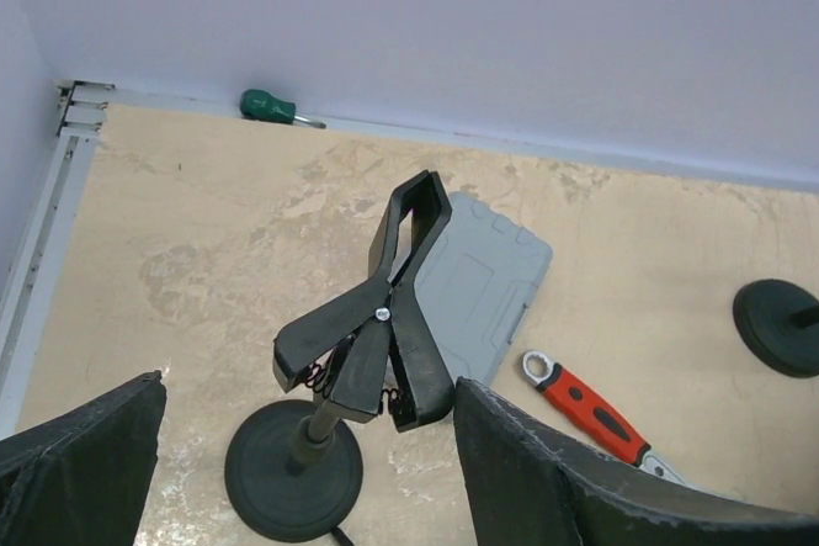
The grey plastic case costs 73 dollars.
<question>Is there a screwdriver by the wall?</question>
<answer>Yes, there is a screwdriver by the wall.</answer>
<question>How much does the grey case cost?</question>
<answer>The grey case costs 73 dollars.</answer>
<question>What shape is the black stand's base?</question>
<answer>The black stand's base is round.</answer>
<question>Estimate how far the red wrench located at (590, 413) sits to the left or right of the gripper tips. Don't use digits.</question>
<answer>twenty-three centimetres right</answer>
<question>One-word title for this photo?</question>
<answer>Tools</answer>
